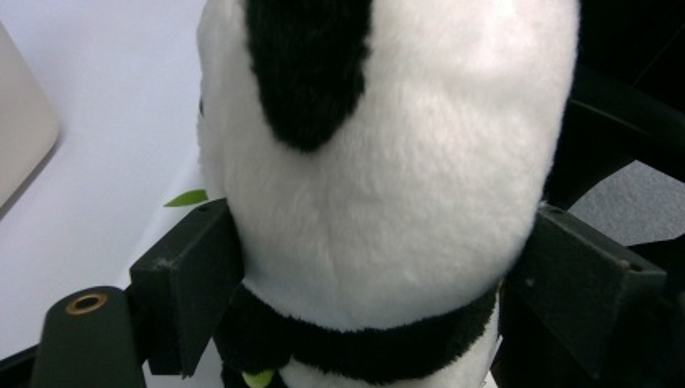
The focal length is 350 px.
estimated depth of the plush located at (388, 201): 8.1 cm
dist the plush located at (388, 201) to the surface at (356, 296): 2.6 cm
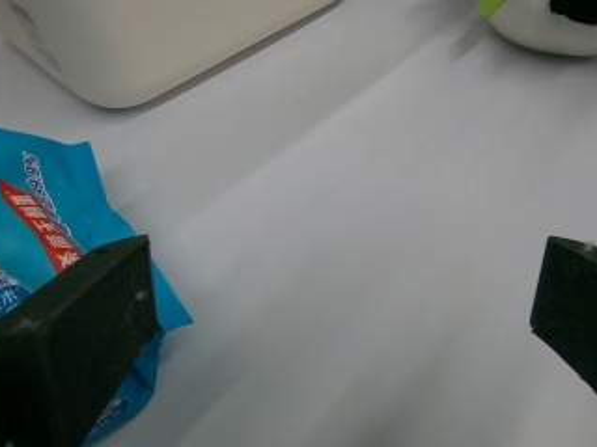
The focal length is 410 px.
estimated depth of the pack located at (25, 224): 13.1 cm
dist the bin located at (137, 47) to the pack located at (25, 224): 13.3 cm
